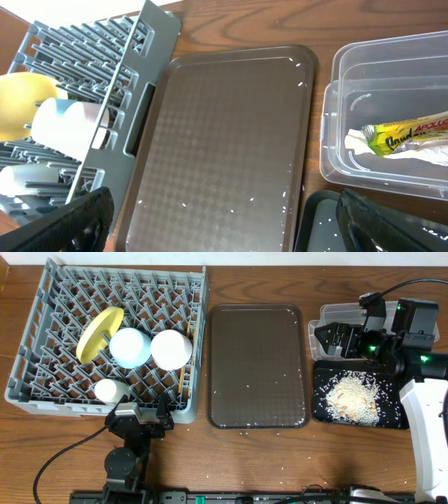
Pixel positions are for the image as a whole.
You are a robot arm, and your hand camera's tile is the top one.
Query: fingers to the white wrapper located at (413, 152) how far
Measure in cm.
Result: About 25.0 cm.
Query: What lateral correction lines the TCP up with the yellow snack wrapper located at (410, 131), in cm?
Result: Probably 19.8 cm to the right.
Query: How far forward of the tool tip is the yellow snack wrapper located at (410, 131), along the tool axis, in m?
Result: Estimated 0.142 m.
